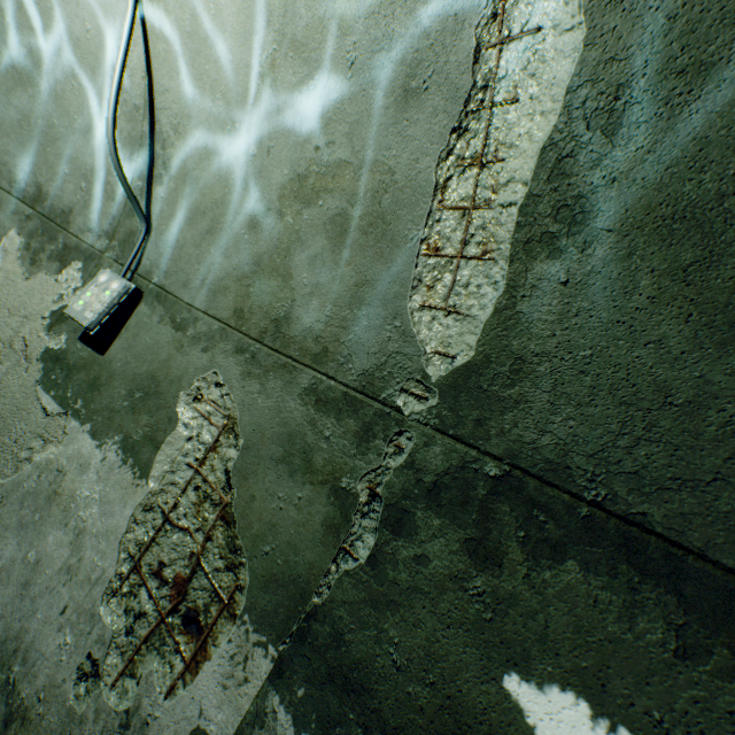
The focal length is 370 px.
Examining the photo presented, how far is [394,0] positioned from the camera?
4.28 ft

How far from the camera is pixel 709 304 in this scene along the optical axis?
2.77ft

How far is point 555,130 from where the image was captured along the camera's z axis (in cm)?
106

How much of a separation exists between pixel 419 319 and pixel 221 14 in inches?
75.3

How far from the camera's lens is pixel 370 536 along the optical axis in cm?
122

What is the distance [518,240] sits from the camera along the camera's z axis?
45.1 inches

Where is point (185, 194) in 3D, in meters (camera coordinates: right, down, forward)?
(-1.17, -1.11, 2.36)

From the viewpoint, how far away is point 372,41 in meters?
1.41

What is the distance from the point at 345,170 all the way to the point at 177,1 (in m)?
1.46

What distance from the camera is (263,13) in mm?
1700

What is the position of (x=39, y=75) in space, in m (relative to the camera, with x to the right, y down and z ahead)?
(-2.31, -2.06, 2.58)

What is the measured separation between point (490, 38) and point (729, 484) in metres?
1.36

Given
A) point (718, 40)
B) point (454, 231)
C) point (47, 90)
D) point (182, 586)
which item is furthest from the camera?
point (47, 90)

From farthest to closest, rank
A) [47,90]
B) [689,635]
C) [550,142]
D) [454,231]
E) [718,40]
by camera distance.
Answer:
1. [47,90]
2. [454,231]
3. [550,142]
4. [718,40]
5. [689,635]

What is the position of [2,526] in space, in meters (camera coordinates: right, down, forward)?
(-2.10, 0.92, 2.12)

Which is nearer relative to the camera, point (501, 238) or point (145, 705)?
point (501, 238)

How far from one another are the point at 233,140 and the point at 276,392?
58.3 inches

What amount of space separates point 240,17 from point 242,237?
1015mm

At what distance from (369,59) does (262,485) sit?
1770mm

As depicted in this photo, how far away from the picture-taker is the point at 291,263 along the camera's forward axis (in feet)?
6.17

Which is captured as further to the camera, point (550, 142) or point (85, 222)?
point (85, 222)

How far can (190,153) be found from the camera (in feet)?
7.50

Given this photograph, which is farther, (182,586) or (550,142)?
(182,586)
